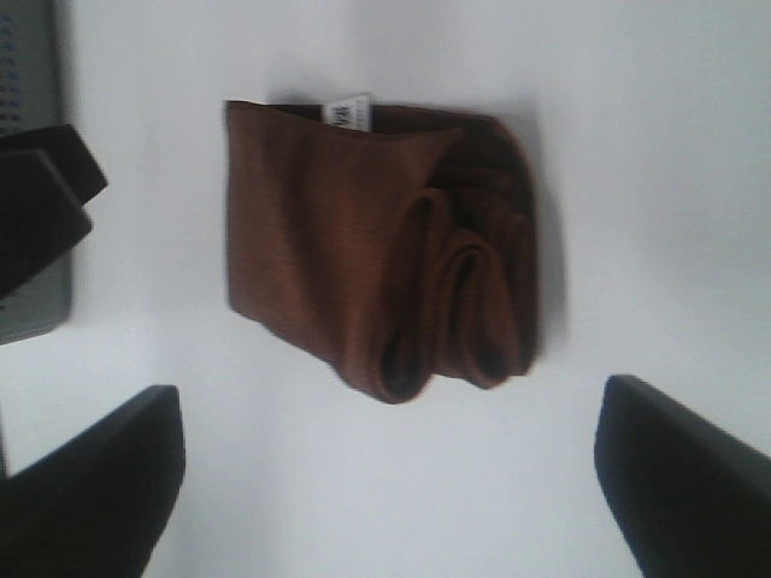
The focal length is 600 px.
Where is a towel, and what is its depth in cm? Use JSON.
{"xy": [374, 292], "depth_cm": 24.6}
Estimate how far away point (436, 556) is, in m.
0.313
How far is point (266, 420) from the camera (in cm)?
38.3
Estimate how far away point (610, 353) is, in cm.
24.4
